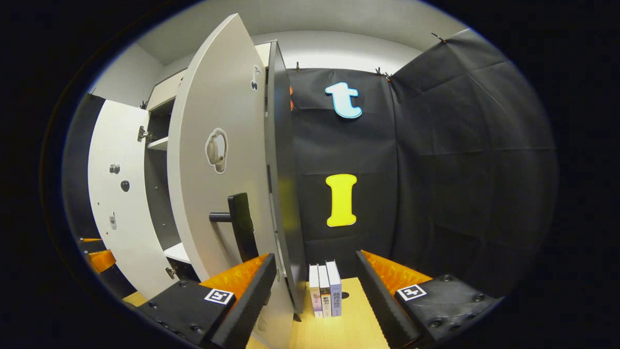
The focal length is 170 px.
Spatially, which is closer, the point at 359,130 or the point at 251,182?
the point at 251,182

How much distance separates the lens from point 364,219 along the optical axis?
0.899 m

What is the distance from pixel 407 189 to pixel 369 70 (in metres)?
1.001

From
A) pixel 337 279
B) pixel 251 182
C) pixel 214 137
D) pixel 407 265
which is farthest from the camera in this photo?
pixel 407 265

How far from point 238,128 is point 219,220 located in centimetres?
15.0

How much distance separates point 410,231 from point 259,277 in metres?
0.964

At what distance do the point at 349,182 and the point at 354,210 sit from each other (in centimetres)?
18.0

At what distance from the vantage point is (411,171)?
80.4cm

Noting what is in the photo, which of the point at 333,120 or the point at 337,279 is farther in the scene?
the point at 333,120

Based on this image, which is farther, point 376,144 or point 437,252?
point 376,144

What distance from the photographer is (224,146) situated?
176 mm

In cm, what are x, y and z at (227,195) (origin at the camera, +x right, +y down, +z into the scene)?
(-9.5, 2.6, 17.4)

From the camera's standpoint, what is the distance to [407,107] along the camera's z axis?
80.1 cm

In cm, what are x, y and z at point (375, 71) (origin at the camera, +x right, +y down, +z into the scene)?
(49.4, -89.3, 97.0)

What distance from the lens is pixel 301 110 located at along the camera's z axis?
889 millimetres

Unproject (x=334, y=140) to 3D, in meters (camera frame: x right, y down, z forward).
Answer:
(0.136, -0.212, 0.897)

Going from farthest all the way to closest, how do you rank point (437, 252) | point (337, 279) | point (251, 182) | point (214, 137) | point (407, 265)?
1. point (407, 265)
2. point (437, 252)
3. point (337, 279)
4. point (251, 182)
5. point (214, 137)

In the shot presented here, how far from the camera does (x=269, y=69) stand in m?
0.357

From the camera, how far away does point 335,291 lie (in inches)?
15.98

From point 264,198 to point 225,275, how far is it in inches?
9.22

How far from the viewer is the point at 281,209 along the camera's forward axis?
35.3 centimetres

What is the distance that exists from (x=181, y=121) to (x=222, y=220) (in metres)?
0.103

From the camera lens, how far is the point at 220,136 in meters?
0.166
